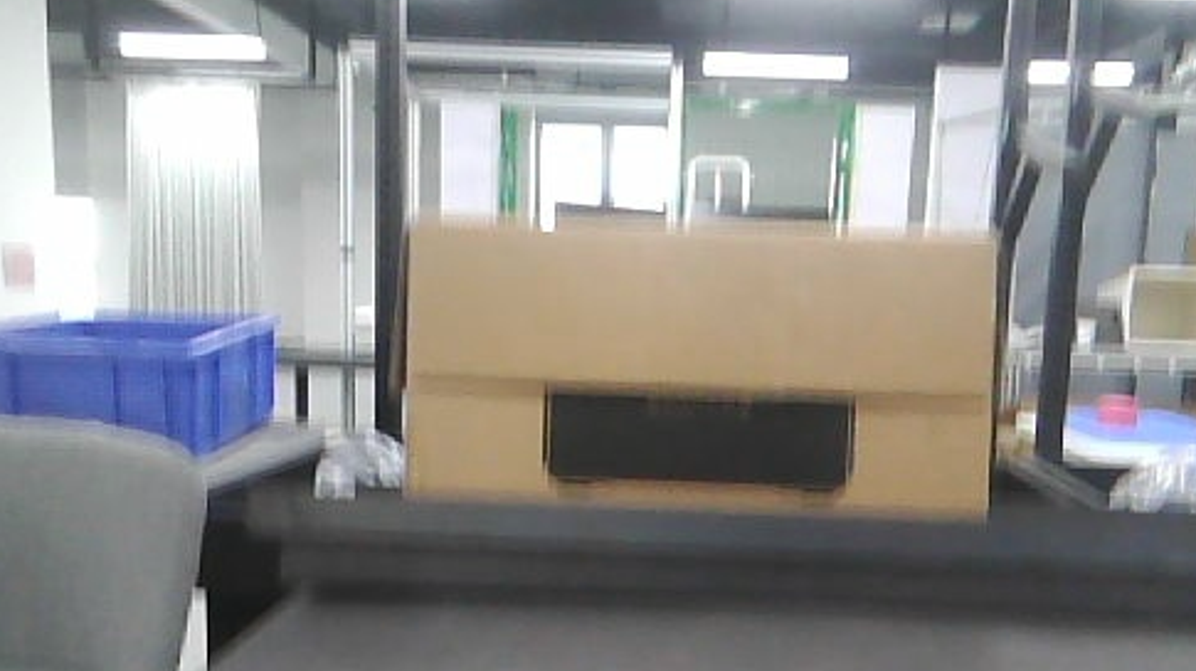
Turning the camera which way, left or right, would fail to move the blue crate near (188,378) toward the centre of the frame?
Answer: right
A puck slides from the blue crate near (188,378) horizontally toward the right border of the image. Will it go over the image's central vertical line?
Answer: yes
